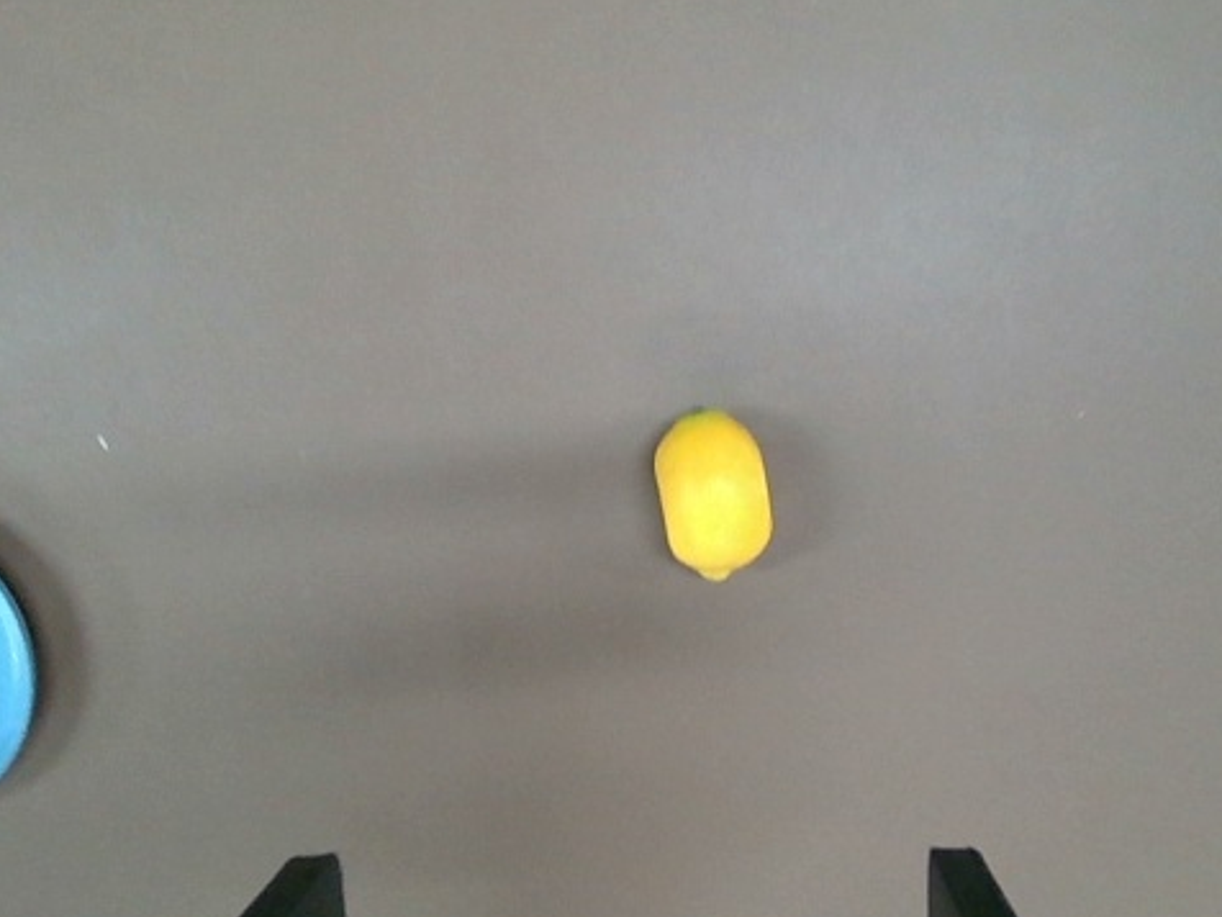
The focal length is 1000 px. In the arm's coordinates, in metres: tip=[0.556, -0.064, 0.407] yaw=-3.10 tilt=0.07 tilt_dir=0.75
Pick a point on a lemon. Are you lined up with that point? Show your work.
Lemon: at (709, 463)
Where the gripper would land: (711, 518)
Gap right in the picture ≈ -0.001 m
Gap up in the picture ≈ 0.027 m
Picture right, in the arm's axes = (cos(yaw), sin(yaw)) = (cos(-3.10), sin(-3.10)) = (-0.999, -0.042)
Picture up, in the arm's axes = (-sin(yaw), cos(yaw)) = (0.042, -0.999)
Move = gap right × picture right + gap up × picture up = -0.001 × (-0.999, -0.042) + 0.027 × (0.042, -0.999) = (0.002, -0.027) m
Target = tip + move = (0.556, -0.064) + (0.002, -0.027) = (0.558, -0.091) m
Distance to move = √(0.002² + (-0.027)²) = 0.027 m
Lined up (within 0.02 m)? 0.027 ≥ 0.02, so no
